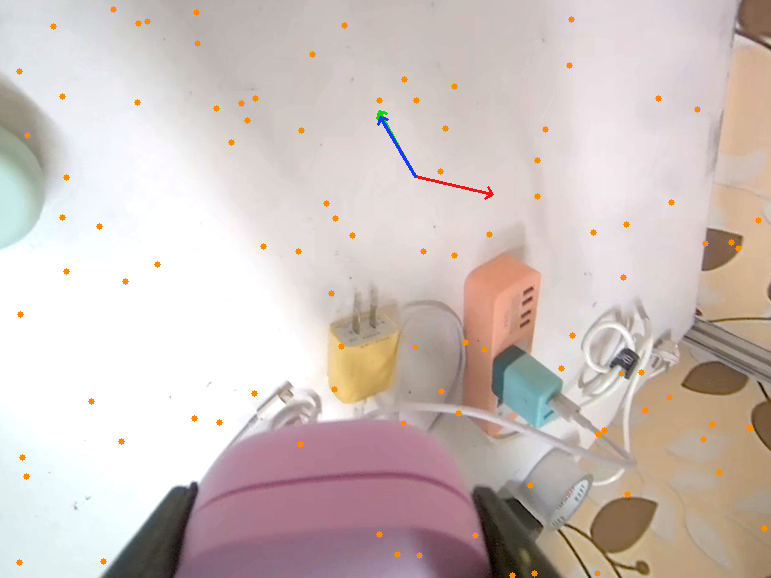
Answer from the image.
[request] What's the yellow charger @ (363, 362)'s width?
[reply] around 1.7 in
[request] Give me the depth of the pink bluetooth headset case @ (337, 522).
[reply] around 2.6 in
